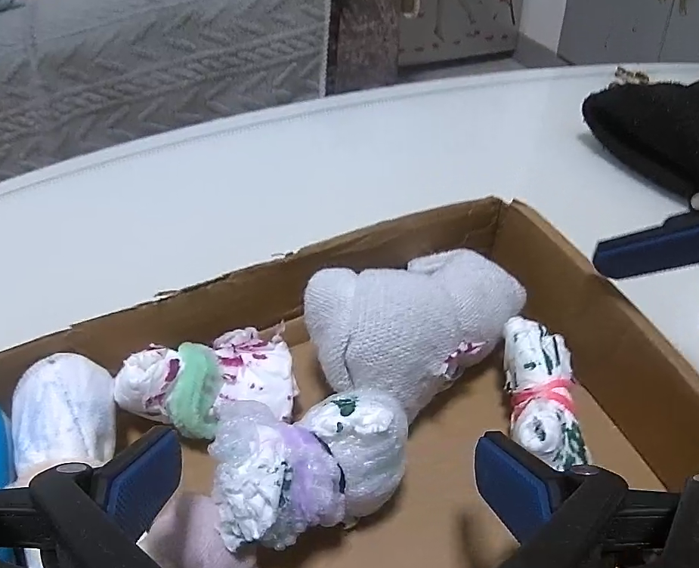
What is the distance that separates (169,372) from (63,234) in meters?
0.17

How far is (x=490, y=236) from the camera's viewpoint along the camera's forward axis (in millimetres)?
261

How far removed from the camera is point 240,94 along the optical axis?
3.468ft

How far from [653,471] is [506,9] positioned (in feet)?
5.21

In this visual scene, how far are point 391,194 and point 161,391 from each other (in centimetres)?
19.3

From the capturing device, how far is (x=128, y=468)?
0.366 feet

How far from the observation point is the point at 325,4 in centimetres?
101.8

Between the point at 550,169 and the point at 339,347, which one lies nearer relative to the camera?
the point at 339,347

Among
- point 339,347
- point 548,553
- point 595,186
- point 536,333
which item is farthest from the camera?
point 595,186

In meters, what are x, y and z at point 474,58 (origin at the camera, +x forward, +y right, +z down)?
(1.561, 0.370, -0.668)

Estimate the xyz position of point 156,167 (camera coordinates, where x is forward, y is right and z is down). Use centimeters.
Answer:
(34.7, -12.4, -7.6)

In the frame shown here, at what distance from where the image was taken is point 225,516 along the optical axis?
152mm

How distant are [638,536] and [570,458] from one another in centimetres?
10.3

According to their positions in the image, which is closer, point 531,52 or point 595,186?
point 595,186

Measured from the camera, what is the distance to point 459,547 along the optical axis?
0.18 metres

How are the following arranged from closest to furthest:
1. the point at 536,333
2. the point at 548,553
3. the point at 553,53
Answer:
the point at 548,553 → the point at 536,333 → the point at 553,53

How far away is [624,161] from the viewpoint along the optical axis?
0.36 metres

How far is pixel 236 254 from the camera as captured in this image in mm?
293

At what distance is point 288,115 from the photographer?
39.4cm

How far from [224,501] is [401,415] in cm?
5.9

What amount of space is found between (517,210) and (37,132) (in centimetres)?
94.6

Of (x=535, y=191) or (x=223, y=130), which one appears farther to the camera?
(x=223, y=130)

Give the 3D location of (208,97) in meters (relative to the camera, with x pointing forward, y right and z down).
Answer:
(1.027, -0.267, -0.361)
